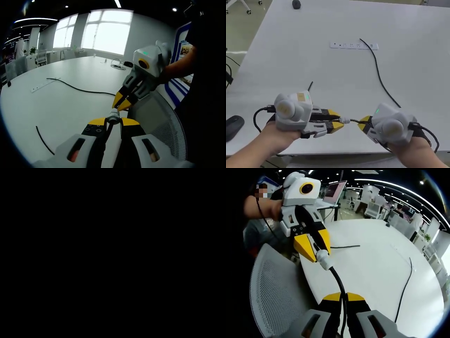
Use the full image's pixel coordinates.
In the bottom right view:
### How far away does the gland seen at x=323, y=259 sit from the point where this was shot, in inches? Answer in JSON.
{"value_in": 4.5}

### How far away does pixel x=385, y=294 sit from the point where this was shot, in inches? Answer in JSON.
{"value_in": 9.2}

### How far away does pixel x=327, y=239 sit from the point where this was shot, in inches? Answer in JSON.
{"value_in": 5.2}

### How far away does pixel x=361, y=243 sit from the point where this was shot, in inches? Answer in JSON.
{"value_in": 17.0}

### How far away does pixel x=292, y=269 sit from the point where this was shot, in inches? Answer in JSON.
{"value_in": 9.9}

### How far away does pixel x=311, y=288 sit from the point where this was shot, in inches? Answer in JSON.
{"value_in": 8.9}

